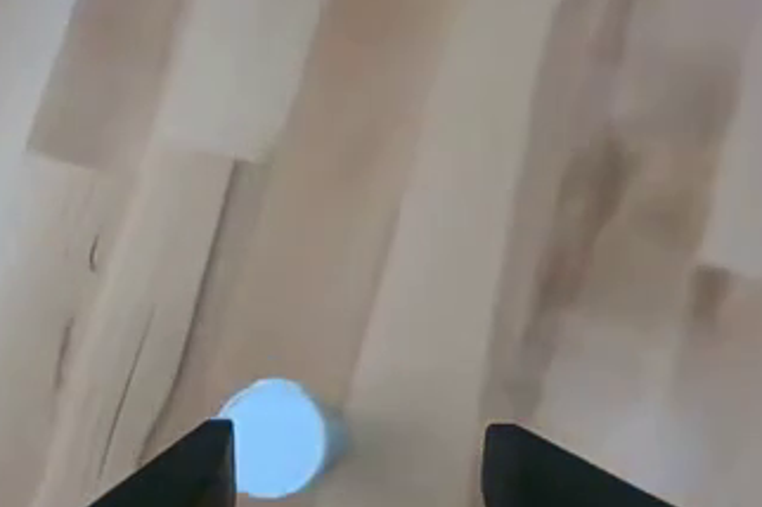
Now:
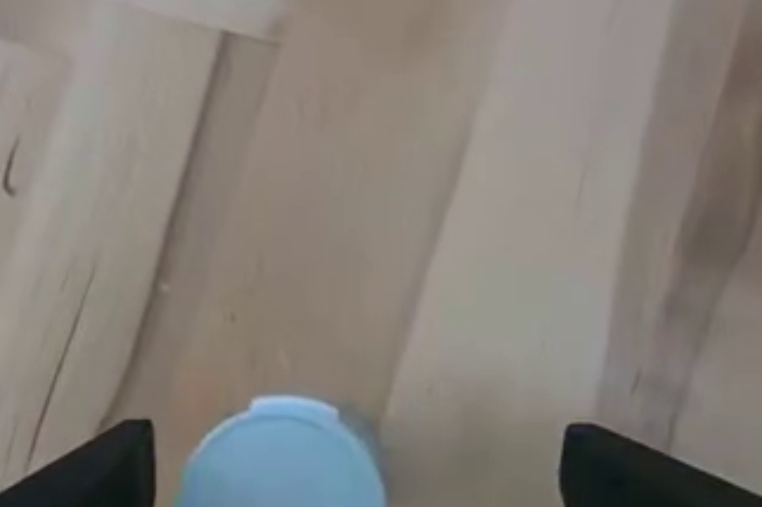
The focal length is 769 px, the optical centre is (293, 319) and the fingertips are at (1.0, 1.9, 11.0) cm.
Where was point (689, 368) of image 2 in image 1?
[543, 374]
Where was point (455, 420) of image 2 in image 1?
[391, 411]
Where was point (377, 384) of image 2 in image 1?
[339, 389]
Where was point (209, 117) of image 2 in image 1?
[226, 216]
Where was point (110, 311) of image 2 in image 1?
[161, 347]
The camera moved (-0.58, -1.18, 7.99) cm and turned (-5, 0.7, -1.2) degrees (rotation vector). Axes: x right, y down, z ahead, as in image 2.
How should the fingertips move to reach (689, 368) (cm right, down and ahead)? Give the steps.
In image 1: (543, 374)
Lens distortion: small
Corrected for the turn = (543, 374) rotated by (5, -0.7, 1.2) degrees = (531, 312)
Parallax in x = 531 − 689 = -158 px
Pixels from centre = 531 − 293 = 238 px
Depth = (focal length × move right − pixels from centre × move ahead) / parallax = (769 × (-0.58) − 238 × 7.99) / (-158) = (-446.02 − 1901.62) / (-158) = -2347.64 / (-158) = 14.9 cm
Right of the camera = (x − centre x) × depth / focal length = (689 − 293) × 14.9 / 769 = 7.7 cm
Down from the camera = (y − centre y) × depth / focal length = (368 − 319) × 14.9 / 769 = 0.9 cm
From the fingertips = (right, down, depth) − fingertips = (7.7, 0.9, 14.9) − (1.0, 1.9, 11.0) = (6.7, -1.0, 3.9) cm
Would closing now pinch that exact spot? no
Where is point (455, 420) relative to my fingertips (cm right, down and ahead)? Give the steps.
In image 1: (391, 411)
Lens distortion: small
Corrected for the turn = (391, 411) rotated by (5, -0.7, 1.2) degrees = (380, 345)
Parallax in x = 380 − 455 = -75 px
Pixels from centre = 380 − 293 = 87 px
Depth = (focal length × move right − pixels from centre × move ahead) / parallax = (769 × (-0.58) − 87 × 7.99) / (-75) = (-446.02 − 695.13) / (-75) = -1141.15 / (-75) = 15.2 cm
Right of the camera = (x − centre x) × depth / focal length = (455 − 293) × 15.2 / 769 = 3.2 cm
Down from the camera = (y − centre y) × depth / focal length = (420 − 319) × 15.2 / 769 = 2.0 cm
From the fingertips = (right, down, depth) − fingertips = (3.2, 2.0, 15.2) − (1.0, 1.9, 11.0) = (2.2, 0.1, 4.2) cm
Would closing now pinch that exact spot? no
